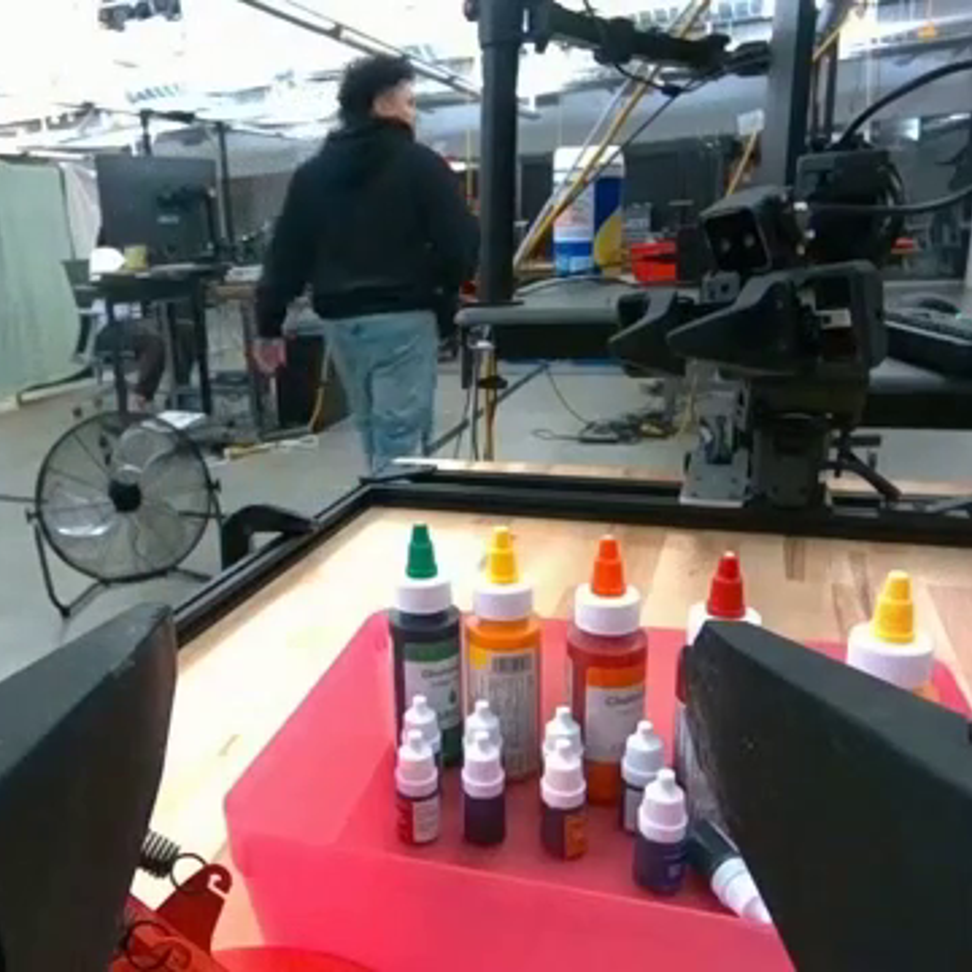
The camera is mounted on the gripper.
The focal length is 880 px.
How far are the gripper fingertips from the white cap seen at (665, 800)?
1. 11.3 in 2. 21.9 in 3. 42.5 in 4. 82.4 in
1.
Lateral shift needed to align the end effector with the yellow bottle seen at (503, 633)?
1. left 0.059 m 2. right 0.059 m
2.
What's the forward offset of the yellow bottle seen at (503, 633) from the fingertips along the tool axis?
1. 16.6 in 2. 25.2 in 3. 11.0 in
3.
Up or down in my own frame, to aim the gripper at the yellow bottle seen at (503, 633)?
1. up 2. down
2.
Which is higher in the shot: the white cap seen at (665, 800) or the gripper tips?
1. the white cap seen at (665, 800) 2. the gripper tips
2.
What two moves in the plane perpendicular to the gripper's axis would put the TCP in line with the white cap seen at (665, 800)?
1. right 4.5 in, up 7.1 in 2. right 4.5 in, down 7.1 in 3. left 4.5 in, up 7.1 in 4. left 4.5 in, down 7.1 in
2.
